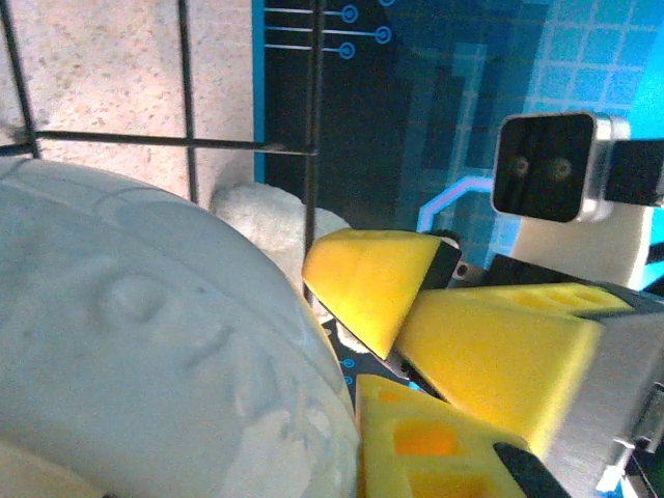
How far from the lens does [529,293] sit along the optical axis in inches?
4.09

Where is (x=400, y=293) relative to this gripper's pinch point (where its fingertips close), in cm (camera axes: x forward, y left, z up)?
(7.3, -2.7, 1.6)

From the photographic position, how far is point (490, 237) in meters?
0.520

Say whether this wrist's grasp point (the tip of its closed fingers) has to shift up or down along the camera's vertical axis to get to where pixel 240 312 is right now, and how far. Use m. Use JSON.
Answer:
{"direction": "up", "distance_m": 0.026}

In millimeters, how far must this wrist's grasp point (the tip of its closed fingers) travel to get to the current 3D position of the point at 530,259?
117

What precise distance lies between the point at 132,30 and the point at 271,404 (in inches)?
9.73

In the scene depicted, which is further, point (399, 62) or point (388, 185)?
point (388, 185)

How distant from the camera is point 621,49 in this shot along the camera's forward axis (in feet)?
1.360

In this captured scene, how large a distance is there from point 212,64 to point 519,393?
329 mm

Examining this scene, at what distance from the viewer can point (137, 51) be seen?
0.755ft

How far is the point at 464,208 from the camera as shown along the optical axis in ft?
1.673

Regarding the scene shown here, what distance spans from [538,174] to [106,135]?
0.202 m

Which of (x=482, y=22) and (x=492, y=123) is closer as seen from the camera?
(x=482, y=22)

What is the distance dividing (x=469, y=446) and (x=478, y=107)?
1.527 ft

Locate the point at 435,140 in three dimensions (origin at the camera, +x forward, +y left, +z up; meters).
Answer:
(0.481, -0.123, 0.129)

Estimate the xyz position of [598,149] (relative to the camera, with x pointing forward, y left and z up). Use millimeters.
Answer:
(142, -95, 35)

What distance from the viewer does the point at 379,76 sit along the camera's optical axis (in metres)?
0.461

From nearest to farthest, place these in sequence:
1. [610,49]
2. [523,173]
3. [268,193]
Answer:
[523,173]
[268,193]
[610,49]

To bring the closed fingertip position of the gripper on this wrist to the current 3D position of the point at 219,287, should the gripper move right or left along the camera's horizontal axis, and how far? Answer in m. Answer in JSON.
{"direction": "left", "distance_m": 0.017}

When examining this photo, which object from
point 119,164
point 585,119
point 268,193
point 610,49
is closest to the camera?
point 585,119

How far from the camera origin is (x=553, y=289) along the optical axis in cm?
10.9

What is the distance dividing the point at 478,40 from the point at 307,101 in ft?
0.657

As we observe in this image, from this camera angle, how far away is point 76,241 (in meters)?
0.048

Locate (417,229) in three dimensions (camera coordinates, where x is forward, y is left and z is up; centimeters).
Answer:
(53.0, -11.2, 2.4)

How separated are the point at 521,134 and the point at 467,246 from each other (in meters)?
0.377

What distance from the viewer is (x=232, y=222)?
0.350 m

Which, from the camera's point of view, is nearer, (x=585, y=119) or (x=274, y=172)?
(x=585, y=119)
